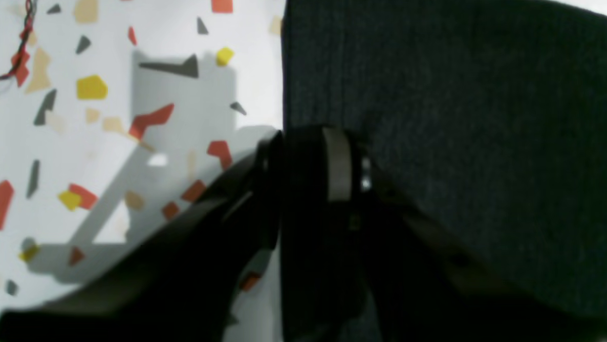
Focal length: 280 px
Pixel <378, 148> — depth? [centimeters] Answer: 11.0 centimeters
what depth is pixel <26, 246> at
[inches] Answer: 4.5 inches
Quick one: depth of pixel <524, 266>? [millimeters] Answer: 108 millimeters
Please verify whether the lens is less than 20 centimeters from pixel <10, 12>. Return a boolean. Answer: true
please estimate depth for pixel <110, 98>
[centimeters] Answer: 11.6 centimeters
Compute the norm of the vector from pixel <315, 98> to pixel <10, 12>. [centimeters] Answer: 13.5 centimeters
